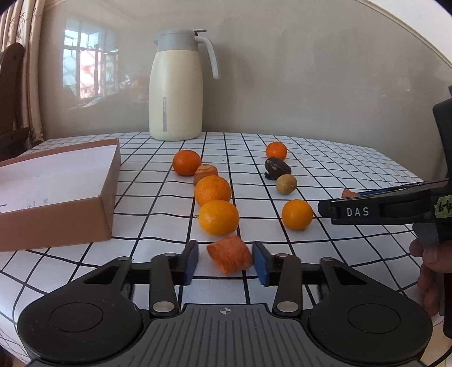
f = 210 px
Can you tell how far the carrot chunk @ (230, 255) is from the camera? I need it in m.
Approx. 0.143m.
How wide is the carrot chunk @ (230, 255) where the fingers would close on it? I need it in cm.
Approx. 2.7cm.
